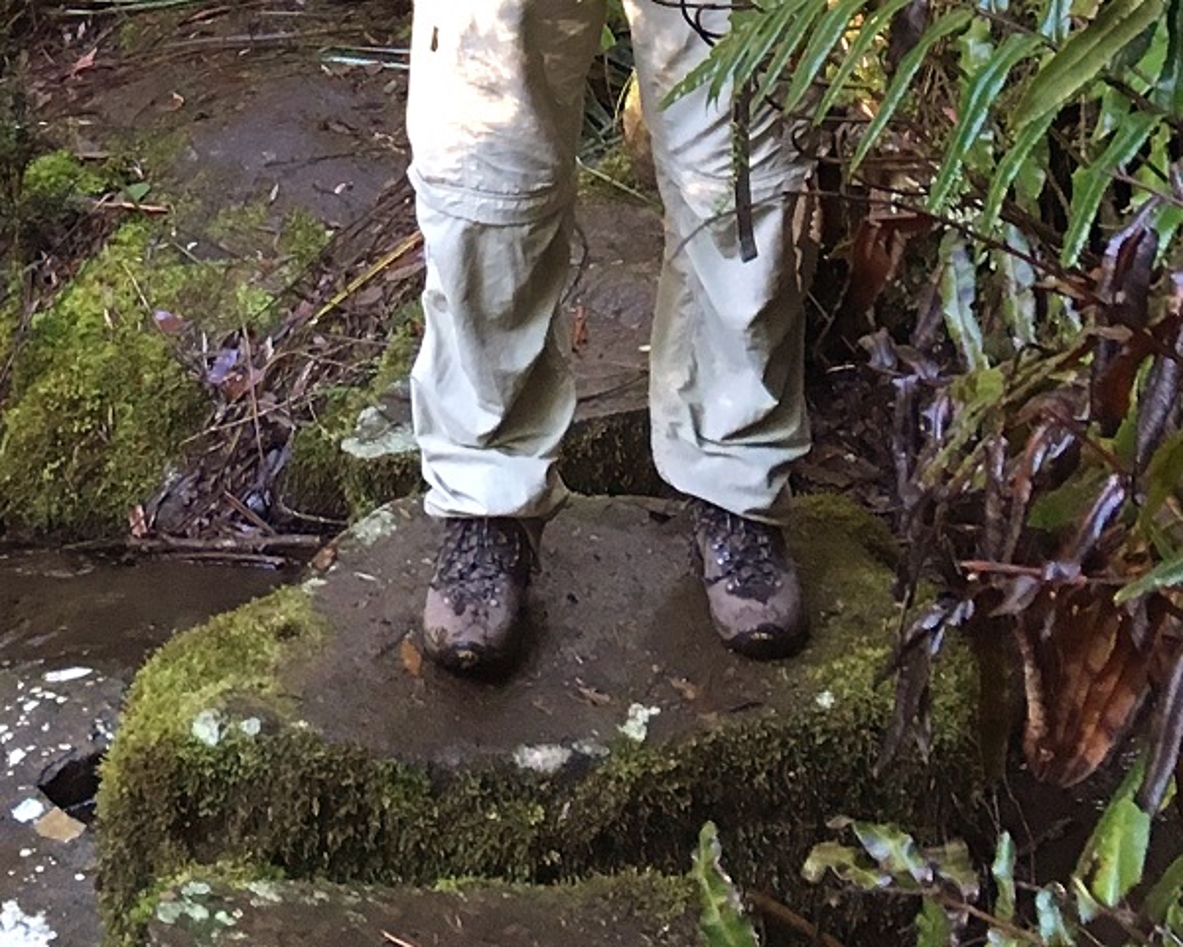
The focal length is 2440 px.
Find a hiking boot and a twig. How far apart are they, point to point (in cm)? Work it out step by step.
Hiking boot: at (480, 592), depth ≈ 253.4 cm
Twig: at (223, 543), depth ≈ 347.9 cm
Offset in the image plane ≈ 41.0 cm
Depth offset = 347.9 - 253.4 = 94.5 cm
Distance = √(offset in the image plane² + depth offset²) = √(41.0² + 94.5²) = 103.0 cm
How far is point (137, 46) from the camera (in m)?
4.575
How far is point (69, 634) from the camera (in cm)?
330.1
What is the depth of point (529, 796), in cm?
245.7
